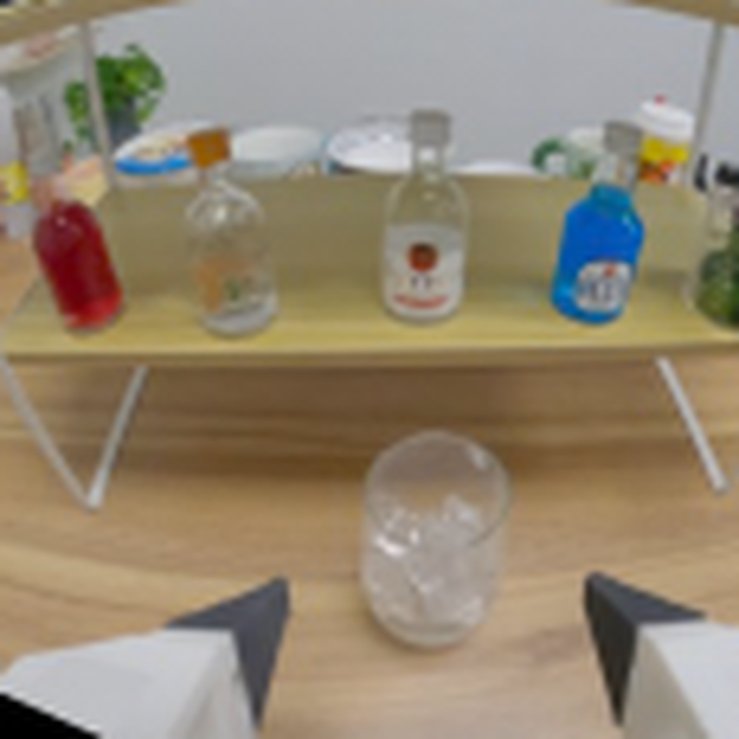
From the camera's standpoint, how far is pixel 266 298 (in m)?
0.263

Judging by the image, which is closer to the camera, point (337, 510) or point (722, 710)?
point (722, 710)

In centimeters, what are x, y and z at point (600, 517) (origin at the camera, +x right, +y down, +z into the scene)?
(15.8, 10.6, 35.9)

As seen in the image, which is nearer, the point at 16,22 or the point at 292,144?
the point at 16,22

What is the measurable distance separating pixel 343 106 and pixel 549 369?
1743mm

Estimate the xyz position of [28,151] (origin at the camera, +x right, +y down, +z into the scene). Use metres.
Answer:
(-0.464, -0.275, 0.605)

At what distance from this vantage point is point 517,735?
0.257m

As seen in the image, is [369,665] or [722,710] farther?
[369,665]

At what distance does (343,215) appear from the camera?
1.170 feet

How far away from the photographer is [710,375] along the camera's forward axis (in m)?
0.451

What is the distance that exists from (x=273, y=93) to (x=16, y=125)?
1.472 metres

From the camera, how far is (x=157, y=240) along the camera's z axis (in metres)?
0.342

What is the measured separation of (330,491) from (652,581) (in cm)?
22.9

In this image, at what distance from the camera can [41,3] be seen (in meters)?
0.177

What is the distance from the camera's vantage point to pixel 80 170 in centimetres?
63.7

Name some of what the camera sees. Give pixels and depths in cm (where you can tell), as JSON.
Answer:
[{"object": "wooden desk", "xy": [93, 530], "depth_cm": 36.4}, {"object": "red bottle", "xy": [80, 260], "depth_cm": 24.6}, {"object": "clear bottle", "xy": [427, 228]}, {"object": "blue bottle", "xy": [600, 253], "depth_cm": 23.7}]

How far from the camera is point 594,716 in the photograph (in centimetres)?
25.9

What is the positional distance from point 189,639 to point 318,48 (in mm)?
2032
